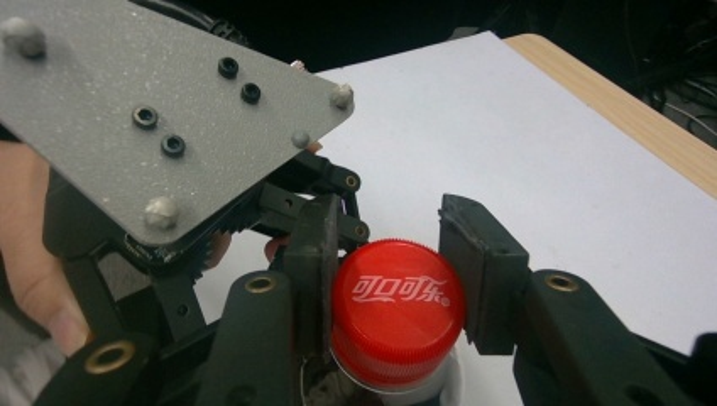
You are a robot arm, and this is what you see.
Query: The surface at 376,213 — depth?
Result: 0.346 m
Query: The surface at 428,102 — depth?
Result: 0.447 m
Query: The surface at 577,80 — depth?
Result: 0.499 m
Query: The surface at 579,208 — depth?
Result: 0.345 m
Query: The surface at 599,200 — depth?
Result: 0.351 m
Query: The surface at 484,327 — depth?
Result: 0.080 m
